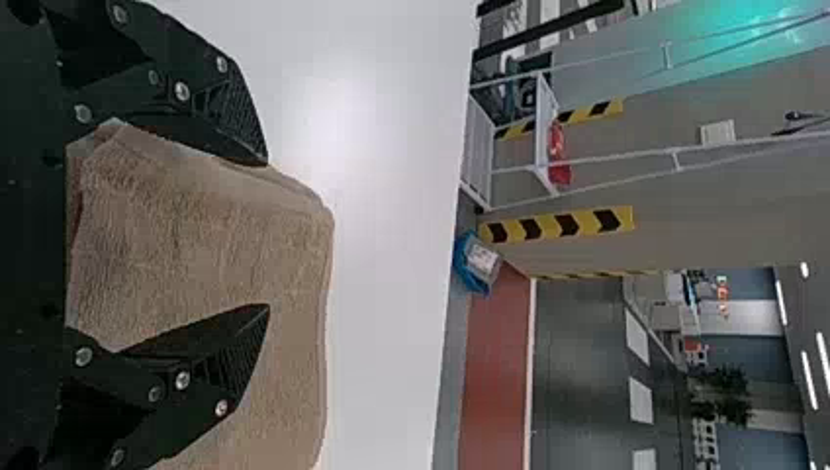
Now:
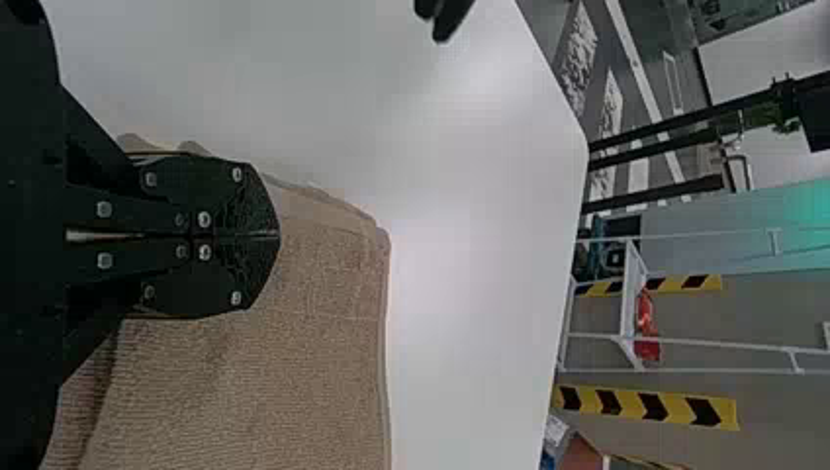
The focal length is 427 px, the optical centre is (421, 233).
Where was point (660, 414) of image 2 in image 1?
[573, 229]
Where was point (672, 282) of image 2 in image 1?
[580, 113]
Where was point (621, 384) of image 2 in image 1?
[540, 211]
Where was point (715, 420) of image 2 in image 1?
[616, 224]
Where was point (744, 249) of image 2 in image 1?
[642, 71]
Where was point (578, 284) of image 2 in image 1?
[497, 129]
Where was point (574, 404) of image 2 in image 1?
[501, 236]
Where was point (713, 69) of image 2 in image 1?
out of view
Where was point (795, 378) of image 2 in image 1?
[677, 178]
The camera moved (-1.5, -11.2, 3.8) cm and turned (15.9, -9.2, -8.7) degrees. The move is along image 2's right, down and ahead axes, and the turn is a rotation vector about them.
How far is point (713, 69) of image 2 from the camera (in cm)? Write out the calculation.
Same point in image 1: out of view, so can't triangulate
Depth by eye ≈ 432.2 cm
